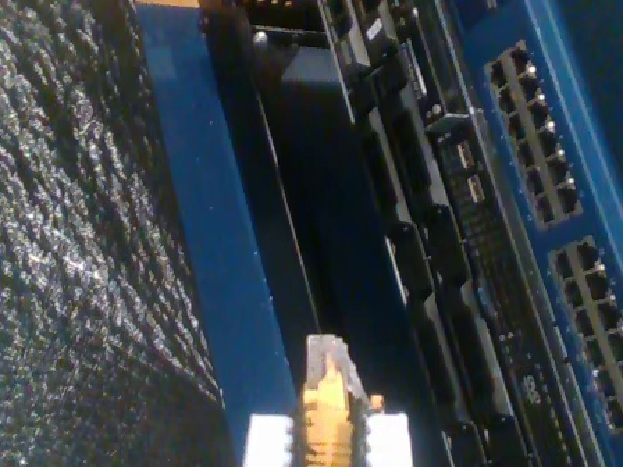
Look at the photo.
Say the depth of the point at (x=480, y=143).
about 0.424 metres
Check which of the point at (x=305, y=264) and the point at (x=333, y=27) is farther from the camera.
the point at (x=305, y=264)
Please determine how far apart the point at (x=333, y=27) and the point at (x=305, y=264) are.
about 0.167 metres
From the camera's point of view, is the point at (x=338, y=278) more than 0.34 metres away? (Y/N)
Y
From the camera's viewpoint, is the point at (x=479, y=275) closer in than the point at (x=219, y=328)? (Y/N)
Y
Estimate how far from the lens the point at (x=4, y=174) is.
about 0.463 metres
